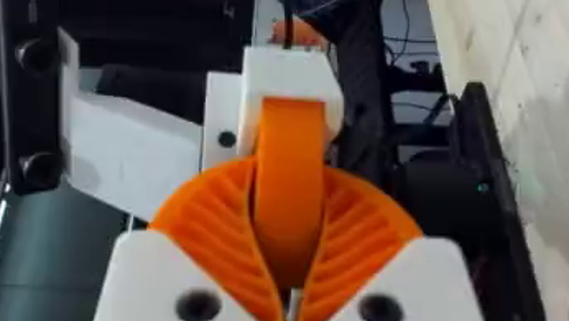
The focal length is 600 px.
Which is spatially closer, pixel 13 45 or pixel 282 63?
pixel 282 63

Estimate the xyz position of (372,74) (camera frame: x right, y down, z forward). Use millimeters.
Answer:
(146, -143, 1003)

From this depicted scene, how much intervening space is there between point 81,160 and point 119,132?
0.112ft

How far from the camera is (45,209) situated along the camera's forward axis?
9.831ft

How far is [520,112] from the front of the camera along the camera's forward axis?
1.312ft

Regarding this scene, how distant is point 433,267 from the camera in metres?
0.12

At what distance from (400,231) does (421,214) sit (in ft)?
0.88

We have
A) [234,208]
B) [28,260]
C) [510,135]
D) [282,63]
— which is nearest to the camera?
[234,208]

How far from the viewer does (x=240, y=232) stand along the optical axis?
0.13m

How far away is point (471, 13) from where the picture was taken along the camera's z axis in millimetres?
504

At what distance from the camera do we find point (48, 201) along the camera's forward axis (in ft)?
9.90

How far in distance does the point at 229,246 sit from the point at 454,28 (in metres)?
0.47

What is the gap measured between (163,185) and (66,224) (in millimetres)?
2870

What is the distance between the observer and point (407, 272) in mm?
120

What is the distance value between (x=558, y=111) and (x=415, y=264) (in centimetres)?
26.7

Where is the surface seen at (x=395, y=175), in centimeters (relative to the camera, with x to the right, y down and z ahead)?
(7.2, 0.9, 39.2)

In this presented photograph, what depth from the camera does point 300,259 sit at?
139mm

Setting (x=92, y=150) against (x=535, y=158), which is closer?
(x=92, y=150)

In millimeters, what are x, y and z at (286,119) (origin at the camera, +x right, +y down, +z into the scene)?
(1, -10, 151)

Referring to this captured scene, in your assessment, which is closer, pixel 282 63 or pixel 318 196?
pixel 318 196

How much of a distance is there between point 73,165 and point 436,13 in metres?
0.41

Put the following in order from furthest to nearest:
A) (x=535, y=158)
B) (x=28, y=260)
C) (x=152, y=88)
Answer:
1. (x=28, y=260)
2. (x=535, y=158)
3. (x=152, y=88)

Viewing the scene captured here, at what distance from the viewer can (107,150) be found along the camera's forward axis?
31.7 centimetres
